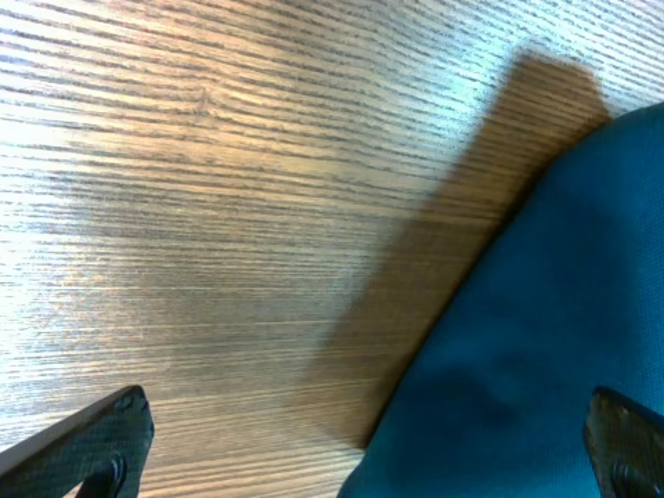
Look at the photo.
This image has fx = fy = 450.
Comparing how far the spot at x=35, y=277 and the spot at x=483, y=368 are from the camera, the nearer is the spot at x=35, y=277.
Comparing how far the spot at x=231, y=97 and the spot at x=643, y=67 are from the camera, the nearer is the spot at x=231, y=97.
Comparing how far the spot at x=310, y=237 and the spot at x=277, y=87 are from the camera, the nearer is the spot at x=277, y=87.
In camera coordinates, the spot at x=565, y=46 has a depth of 135 mm.
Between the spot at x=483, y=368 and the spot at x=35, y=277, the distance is 144 mm.
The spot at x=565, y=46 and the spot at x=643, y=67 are 40 mm apart.
